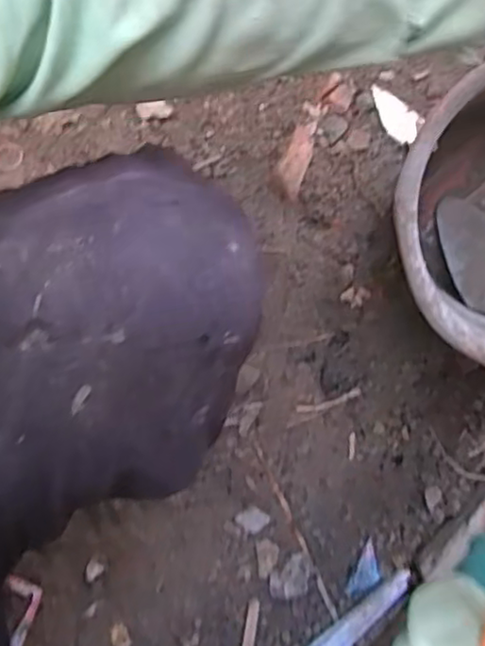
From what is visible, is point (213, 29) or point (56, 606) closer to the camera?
point (213, 29)

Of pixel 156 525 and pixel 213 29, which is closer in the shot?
pixel 213 29

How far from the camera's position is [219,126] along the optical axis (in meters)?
0.715

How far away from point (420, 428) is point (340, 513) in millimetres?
120

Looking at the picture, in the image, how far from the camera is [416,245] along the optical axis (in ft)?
1.670

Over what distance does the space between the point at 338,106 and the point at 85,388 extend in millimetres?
530

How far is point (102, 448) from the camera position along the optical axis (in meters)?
0.338

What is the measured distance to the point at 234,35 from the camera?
26.9 cm

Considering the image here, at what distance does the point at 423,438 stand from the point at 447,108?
35.8 cm

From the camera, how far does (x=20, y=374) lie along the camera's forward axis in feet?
1.012

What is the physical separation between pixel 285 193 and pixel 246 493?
0.314 m

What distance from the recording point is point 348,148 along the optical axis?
716 mm

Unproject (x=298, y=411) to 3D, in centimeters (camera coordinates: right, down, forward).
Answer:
(6.1, 8.7, 70.3)

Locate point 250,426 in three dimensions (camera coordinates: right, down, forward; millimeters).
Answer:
(10, 101, 703)

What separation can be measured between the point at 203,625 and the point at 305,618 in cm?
10.0

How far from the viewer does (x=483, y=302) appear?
24.66 inches

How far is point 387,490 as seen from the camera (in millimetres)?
699

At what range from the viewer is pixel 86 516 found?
0.697 metres

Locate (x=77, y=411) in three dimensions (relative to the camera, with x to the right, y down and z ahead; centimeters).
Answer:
(-7.6, 3.8, 31.6)

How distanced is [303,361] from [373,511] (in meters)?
0.165
